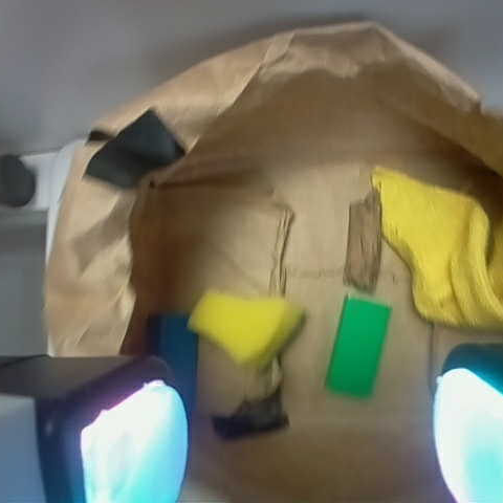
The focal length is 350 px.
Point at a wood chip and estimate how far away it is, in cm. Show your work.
Location: (364, 240)
Edge pixels: (360, 290), (368, 192)
Apparent size = sqrt((368 - 360)^2 + (290 - 192)^2) = 98 px
Real size: about 6.6 cm
Depth = focal length * real size / apparent size = 350 * 6.6 / 98 = 23.6 cm
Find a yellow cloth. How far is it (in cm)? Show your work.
Location: (451, 257)
Edge pixels: (440, 323), (468, 195)
Apparent size = sqrt((468 - 440)^2 + (323 - 195)^2) = 131 px
Real size: about 7.9 cm
Depth = focal length * real size / apparent size = 350 * 7.9 / 131 = 21.1 cm
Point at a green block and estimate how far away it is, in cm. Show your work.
Location: (357, 345)
Edge pixels: (347, 395), (369, 299)
Apparent size = sqrt((369 - 347)^2 + (395 - 299)^2) = 98 px
Real size: about 6.3 cm
Depth = focal length * real size / apparent size = 350 * 6.3 / 98 = 22.5 cm
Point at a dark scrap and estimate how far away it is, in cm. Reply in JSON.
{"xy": [248, 415], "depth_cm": 21.8}
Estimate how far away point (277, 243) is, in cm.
23.4
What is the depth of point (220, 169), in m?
0.24
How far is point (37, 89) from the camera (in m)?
0.20
